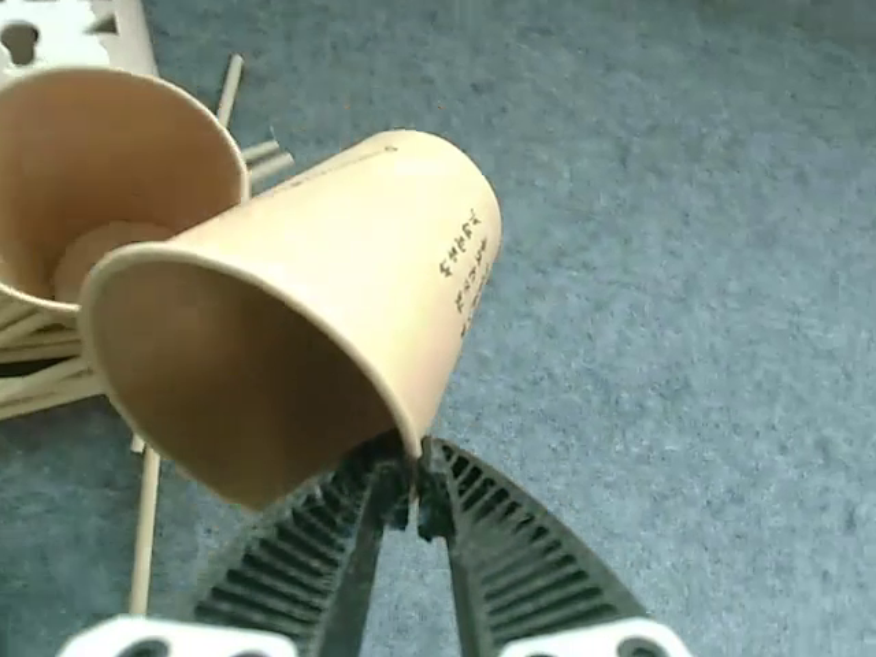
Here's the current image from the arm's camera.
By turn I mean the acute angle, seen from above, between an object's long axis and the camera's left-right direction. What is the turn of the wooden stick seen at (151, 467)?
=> 90°
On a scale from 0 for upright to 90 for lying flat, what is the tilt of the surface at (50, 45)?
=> 81°
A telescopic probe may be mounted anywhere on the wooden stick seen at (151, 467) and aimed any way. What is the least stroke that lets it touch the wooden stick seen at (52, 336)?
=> 5 cm
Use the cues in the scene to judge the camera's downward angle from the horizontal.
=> 70°
